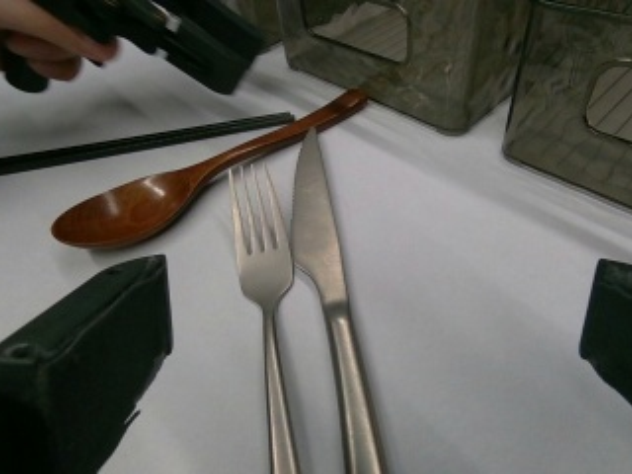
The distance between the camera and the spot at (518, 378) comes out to 5 inches.
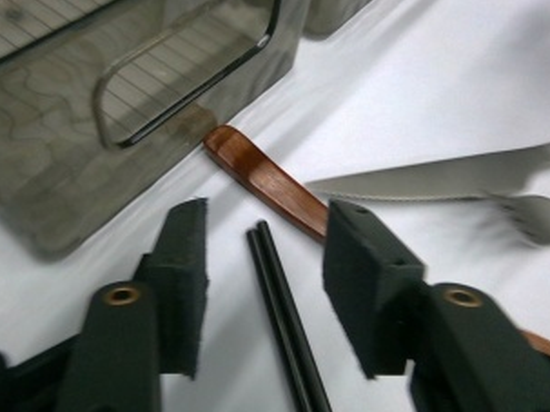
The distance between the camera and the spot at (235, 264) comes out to 6 inches.
